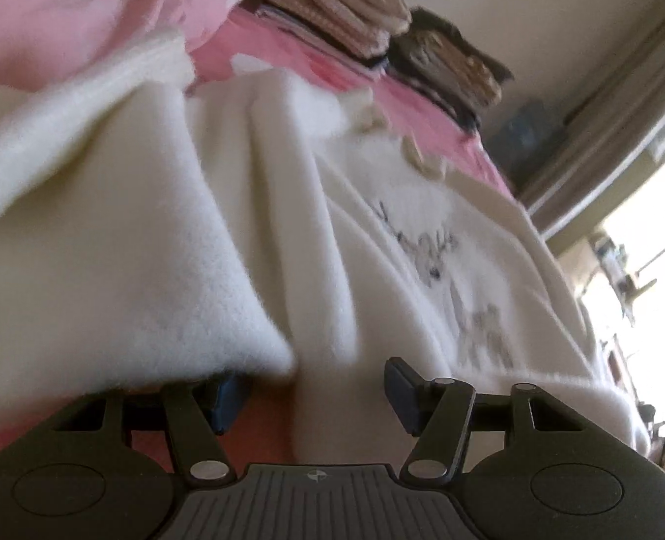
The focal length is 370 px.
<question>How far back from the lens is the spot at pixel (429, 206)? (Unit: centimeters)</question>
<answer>Approximately 31.7 centimeters</answer>
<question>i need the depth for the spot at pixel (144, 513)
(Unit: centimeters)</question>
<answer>Approximately 4.5 centimeters</answer>
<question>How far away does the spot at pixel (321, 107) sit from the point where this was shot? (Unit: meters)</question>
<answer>Approximately 0.281 meters</answer>
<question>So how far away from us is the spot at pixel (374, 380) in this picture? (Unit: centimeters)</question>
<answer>Approximately 13.5 centimeters</answer>
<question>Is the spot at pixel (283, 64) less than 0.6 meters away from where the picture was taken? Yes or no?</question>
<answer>Yes</answer>
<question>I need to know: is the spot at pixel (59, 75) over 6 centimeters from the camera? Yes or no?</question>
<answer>Yes</answer>
